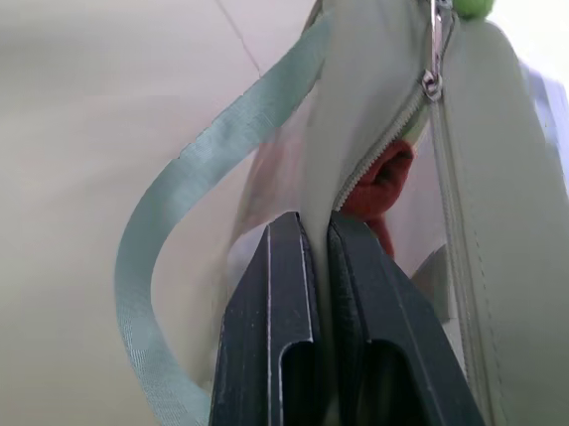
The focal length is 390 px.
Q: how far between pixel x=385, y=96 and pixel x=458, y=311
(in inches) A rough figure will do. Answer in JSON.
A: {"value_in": 2}
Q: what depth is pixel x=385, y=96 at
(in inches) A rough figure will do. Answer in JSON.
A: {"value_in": 4}
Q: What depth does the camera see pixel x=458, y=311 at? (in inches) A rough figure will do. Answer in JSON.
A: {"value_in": 3}
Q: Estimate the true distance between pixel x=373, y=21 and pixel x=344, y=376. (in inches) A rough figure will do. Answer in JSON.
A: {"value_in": 4}
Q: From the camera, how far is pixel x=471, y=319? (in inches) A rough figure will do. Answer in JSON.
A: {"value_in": 3}
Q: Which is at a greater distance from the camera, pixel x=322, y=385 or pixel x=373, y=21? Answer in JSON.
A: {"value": "pixel x=373, y=21"}
